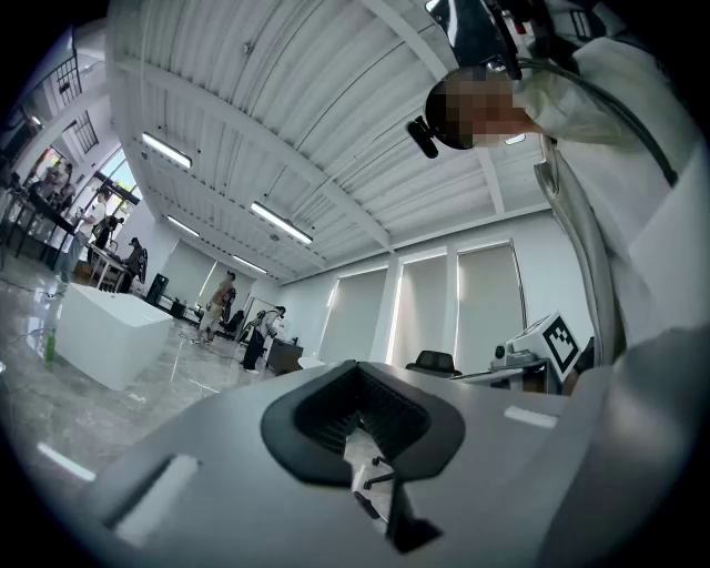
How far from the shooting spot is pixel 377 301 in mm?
2910

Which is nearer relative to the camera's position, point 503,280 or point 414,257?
point 503,280

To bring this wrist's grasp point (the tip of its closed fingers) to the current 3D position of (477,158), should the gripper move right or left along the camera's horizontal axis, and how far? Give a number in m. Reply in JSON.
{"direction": "right", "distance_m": 1.284}

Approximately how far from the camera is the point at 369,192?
2.12 m

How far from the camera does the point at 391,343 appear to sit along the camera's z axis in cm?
229.6

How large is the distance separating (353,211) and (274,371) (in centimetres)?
378.5

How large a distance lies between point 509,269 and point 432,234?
1.13 metres

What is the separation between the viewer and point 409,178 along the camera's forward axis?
1.77 m

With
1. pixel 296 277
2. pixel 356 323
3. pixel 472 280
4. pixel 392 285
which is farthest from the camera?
pixel 296 277

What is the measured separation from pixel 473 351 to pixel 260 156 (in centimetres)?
365.3

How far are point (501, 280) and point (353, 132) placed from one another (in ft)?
7.81

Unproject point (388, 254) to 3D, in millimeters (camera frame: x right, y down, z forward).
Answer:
(649, -487, 3048)

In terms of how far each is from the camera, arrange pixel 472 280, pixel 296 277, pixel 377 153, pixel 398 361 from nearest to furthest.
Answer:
pixel 377 153, pixel 472 280, pixel 398 361, pixel 296 277

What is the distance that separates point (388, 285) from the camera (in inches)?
106.06

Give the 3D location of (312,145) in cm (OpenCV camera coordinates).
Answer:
(-49.1, -159.5, 162.8)

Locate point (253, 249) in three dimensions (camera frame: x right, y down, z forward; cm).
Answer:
(-303.0, -95.8, 456.5)

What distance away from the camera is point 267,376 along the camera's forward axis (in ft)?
9.40

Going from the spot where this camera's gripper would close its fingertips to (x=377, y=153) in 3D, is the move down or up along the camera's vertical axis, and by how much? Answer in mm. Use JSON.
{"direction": "up", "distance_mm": 1472}

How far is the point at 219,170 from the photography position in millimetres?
2041

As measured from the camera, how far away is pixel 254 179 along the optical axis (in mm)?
2201

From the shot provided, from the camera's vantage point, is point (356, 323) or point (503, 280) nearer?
point (503, 280)

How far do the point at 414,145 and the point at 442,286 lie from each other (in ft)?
5.85

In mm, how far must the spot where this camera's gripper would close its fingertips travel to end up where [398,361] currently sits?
2386

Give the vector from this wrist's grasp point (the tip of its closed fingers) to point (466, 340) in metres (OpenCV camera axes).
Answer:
(1.300, 0.638, 1.560)

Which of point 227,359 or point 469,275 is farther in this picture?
point 227,359

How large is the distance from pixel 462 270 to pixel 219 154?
3.97 m

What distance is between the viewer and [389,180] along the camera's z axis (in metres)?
1.87
